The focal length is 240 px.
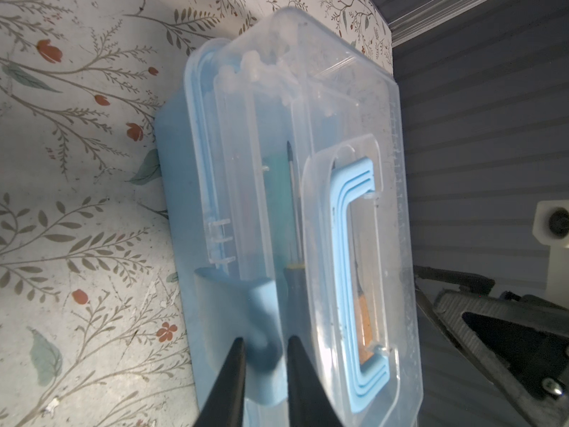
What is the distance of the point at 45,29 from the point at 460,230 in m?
0.708

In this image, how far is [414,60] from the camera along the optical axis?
0.625 m

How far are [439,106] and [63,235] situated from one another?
2.357 ft

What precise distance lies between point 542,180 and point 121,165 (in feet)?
2.242

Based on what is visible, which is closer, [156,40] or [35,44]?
[35,44]

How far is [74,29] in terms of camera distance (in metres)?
0.137

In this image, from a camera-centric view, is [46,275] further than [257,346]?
Yes

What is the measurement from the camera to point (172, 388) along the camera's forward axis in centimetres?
17.4

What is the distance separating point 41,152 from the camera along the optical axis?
0.406 feet

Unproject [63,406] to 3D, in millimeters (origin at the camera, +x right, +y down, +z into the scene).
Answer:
(-127, 103, 127)

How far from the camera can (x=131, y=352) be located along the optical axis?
154mm

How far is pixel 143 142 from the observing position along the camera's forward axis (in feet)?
0.540

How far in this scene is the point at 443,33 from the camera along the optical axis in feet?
1.923

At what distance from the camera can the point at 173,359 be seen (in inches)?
6.90

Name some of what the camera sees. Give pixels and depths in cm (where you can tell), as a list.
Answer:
- tabletop (53, 228): 12.7 cm
- clear lid (330, 91)
- box (176, 177)

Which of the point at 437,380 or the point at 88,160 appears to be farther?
the point at 437,380

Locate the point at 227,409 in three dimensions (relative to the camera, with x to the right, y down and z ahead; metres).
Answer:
(-0.015, 0.047, 0.061)

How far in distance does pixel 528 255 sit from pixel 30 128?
28.87 inches
